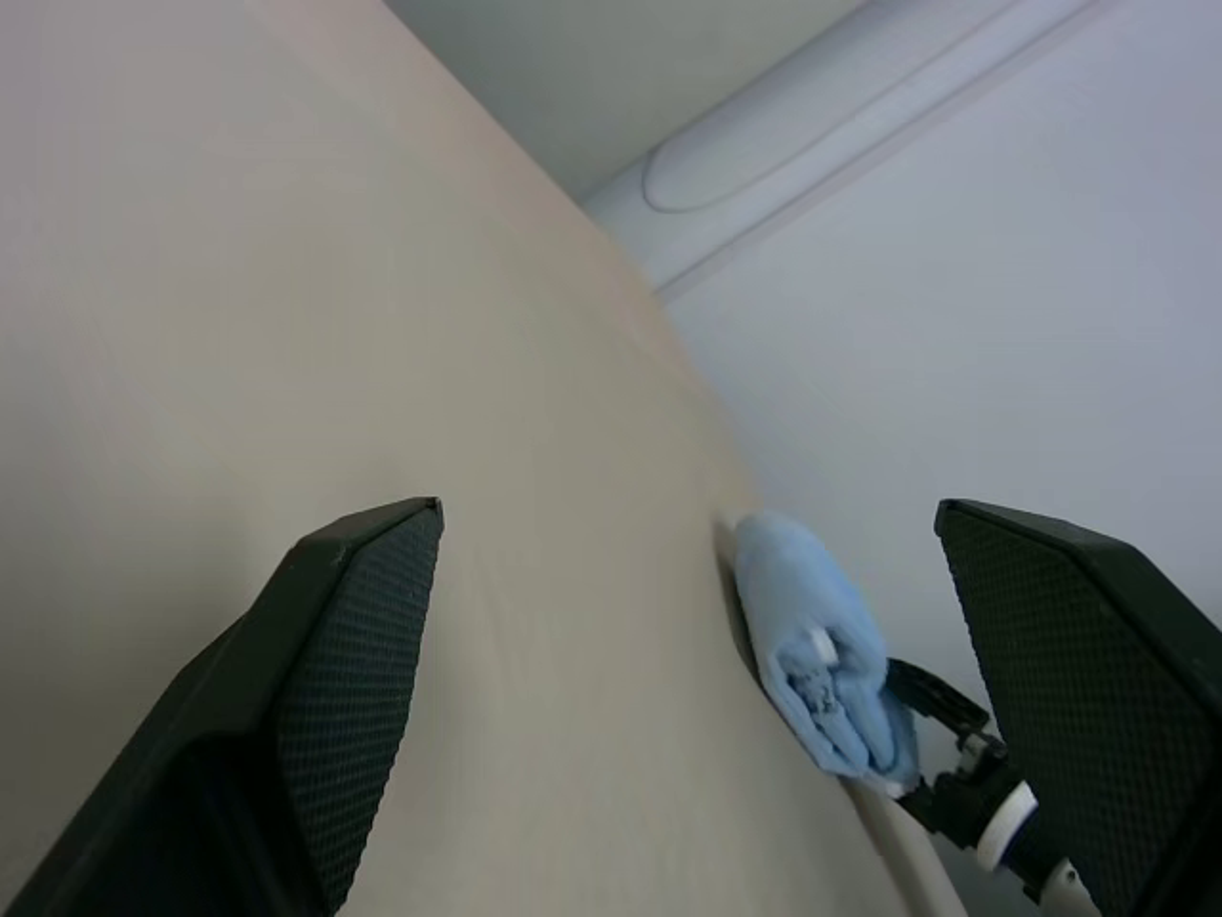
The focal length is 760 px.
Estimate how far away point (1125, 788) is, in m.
0.069
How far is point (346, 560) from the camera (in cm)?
7.4
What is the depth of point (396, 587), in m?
0.087
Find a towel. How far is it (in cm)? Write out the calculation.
Position in the image: (821, 650)
Edges: (767, 514), (869, 783)
Span in pixels = sqrt((869 - 767)^2 + (783 - 514)^2) = 288 px
Actual span: about 17.6 cm
Distance from the camera = focal length * actual span / span in pixels = 760 * 17.6 / 288 = 46.4 cm
